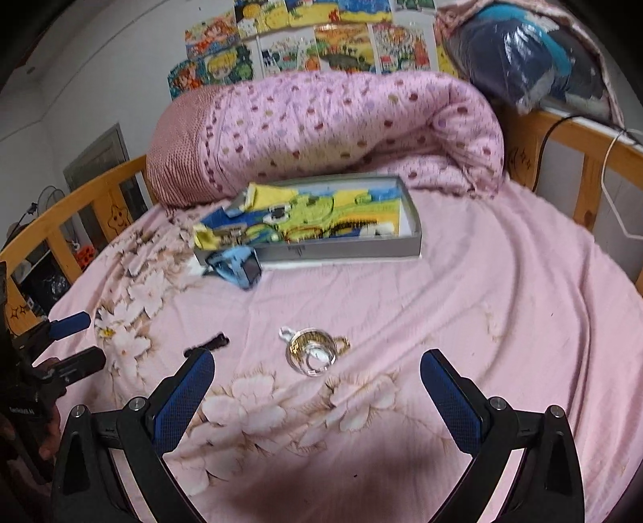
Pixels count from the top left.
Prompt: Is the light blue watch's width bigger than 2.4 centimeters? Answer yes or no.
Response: yes

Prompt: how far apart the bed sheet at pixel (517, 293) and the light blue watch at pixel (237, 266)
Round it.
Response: They're about 33 centimeters apart.

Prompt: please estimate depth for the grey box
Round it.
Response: Maybe 30 centimeters.

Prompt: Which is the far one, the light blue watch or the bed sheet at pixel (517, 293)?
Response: The light blue watch.

